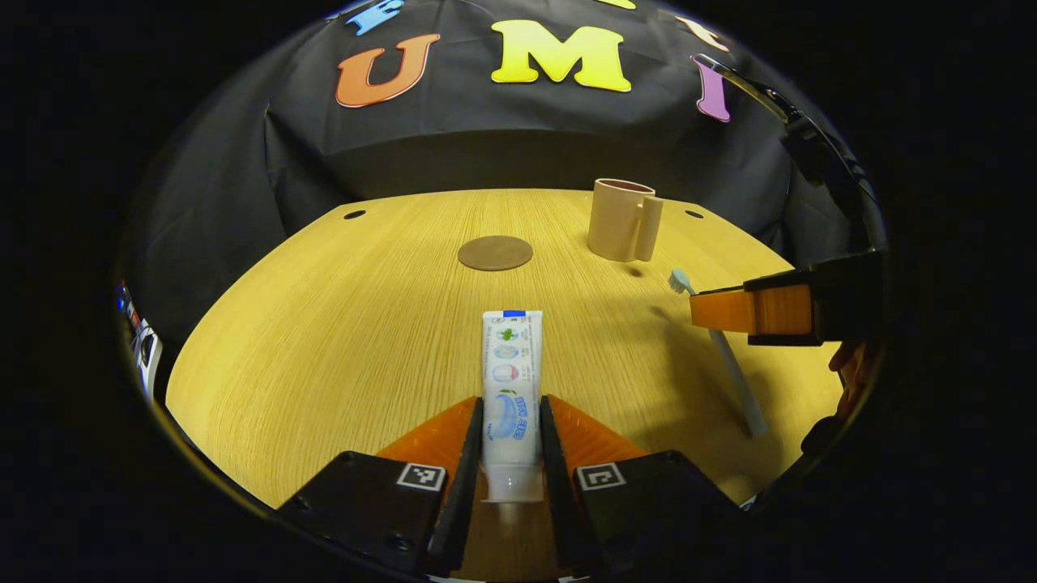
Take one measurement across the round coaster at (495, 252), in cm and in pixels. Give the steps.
True size ≈ 9.1 cm
Edges: (458, 253), (533, 253)
Size in pixels = 533 − 458 = 75 px
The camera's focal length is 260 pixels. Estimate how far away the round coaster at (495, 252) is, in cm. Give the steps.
Distance = focal length × true size / size in pixels = 260 × 9.1 / 75 = 31.5 cm
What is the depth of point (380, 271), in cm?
27.6
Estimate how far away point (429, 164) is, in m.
0.522
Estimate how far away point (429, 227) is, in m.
0.380
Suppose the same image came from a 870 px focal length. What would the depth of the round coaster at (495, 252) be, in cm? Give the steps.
Distance = focal length × true size / size in pixels = 870 × 9.1 / 75 = 105.6 cm
